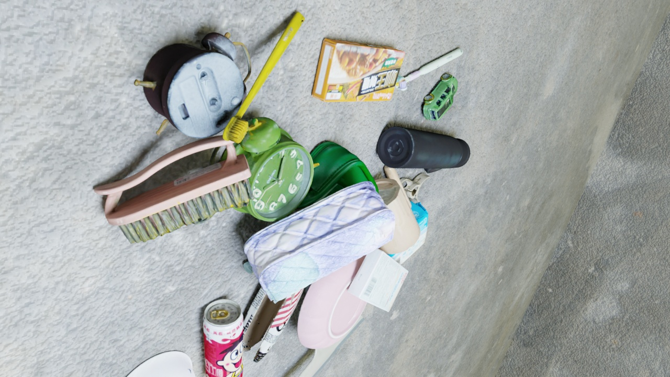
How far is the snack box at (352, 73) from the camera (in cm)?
65.7
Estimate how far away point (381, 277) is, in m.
0.81
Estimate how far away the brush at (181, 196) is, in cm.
47.4
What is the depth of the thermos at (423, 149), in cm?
86.6
